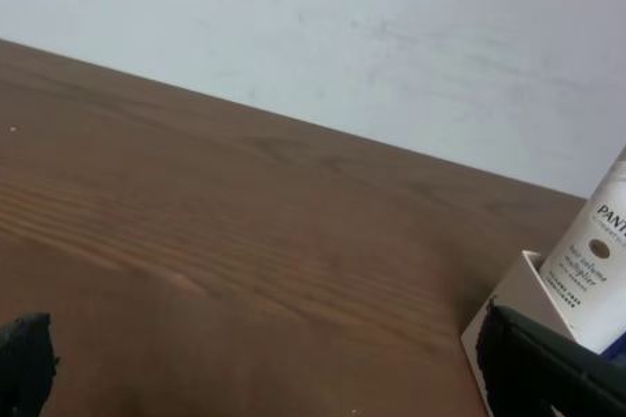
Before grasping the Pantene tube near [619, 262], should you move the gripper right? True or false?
True.
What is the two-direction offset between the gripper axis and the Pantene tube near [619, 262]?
18.8 cm right, 6.9 cm down.
